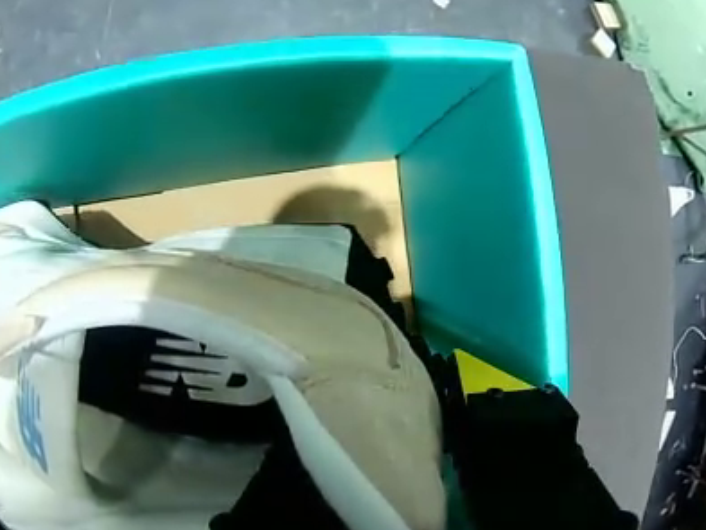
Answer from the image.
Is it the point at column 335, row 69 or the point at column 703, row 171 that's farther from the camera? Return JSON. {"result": "point at column 703, row 171"}
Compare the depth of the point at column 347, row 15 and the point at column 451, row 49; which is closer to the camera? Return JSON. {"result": "point at column 451, row 49"}
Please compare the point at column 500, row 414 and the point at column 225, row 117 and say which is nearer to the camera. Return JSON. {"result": "point at column 500, row 414"}
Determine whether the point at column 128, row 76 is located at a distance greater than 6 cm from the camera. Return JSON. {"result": true}
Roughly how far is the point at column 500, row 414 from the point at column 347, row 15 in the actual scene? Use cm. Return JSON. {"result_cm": 117.7}
